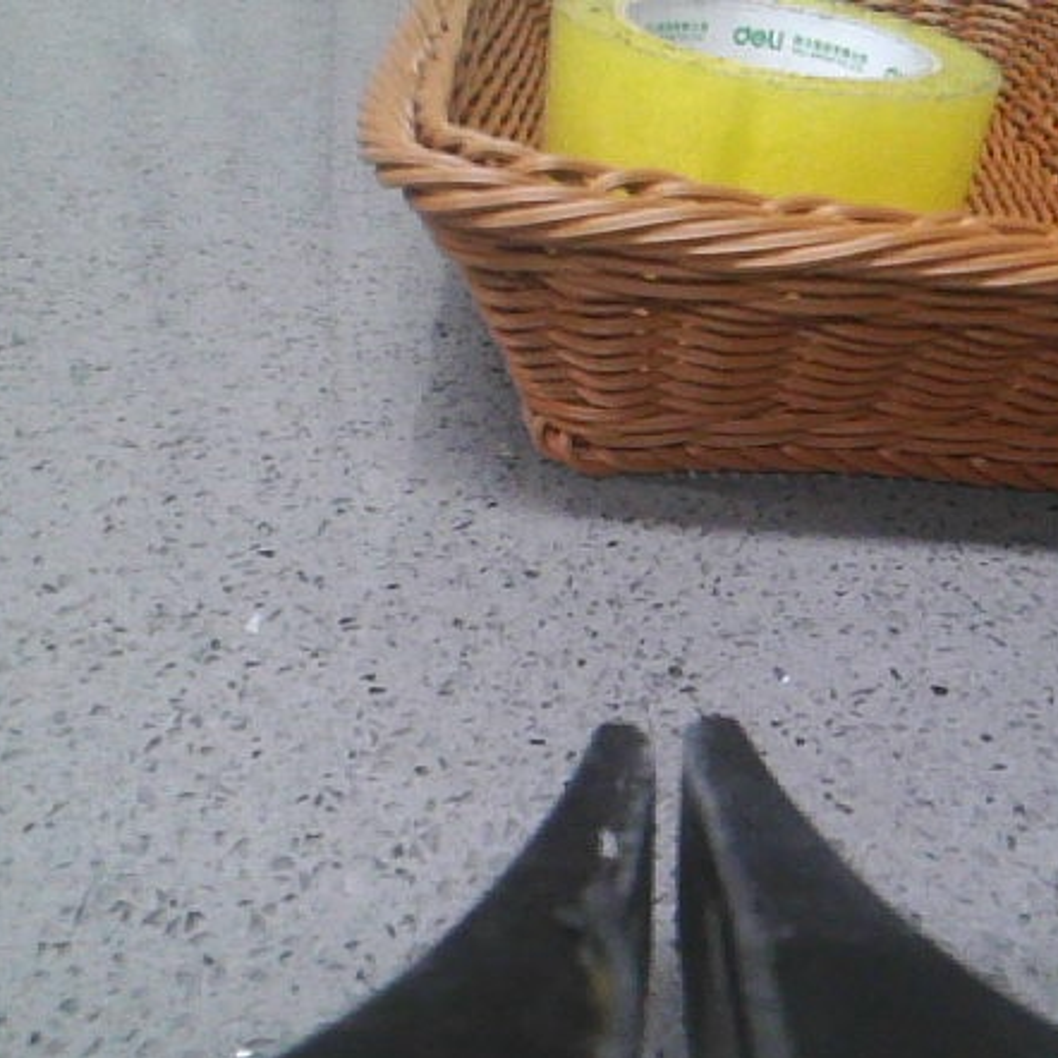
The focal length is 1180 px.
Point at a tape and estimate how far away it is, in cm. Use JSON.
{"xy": [776, 96], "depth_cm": 24.9}
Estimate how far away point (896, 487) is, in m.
0.246
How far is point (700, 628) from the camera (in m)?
0.202
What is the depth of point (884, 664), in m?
0.201
